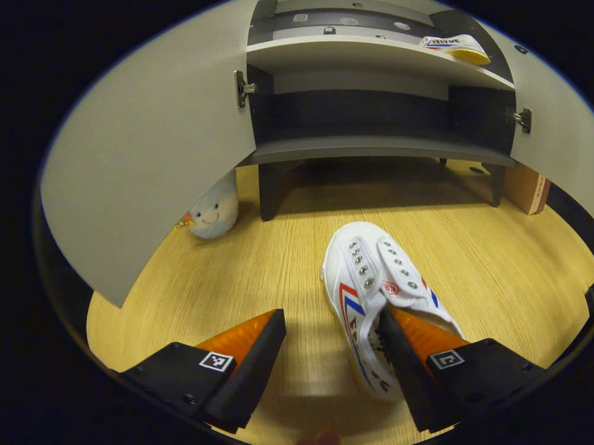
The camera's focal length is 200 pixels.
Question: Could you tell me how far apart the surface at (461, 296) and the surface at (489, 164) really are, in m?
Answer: Approx. 0.271m

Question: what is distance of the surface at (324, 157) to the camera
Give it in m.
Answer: Approx. 0.248m

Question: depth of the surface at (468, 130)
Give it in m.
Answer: Approx. 0.295m

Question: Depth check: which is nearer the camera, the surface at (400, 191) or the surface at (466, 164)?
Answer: The surface at (400, 191)

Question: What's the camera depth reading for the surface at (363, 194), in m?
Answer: Approx. 0.338m

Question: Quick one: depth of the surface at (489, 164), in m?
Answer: Approx. 0.206m

